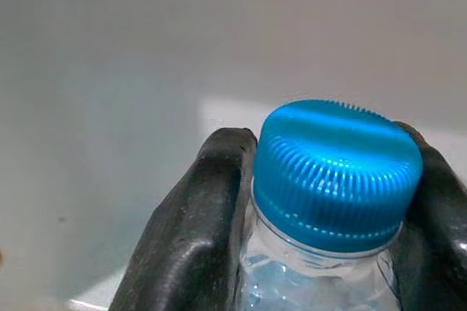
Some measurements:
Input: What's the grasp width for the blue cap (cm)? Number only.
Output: 2.9
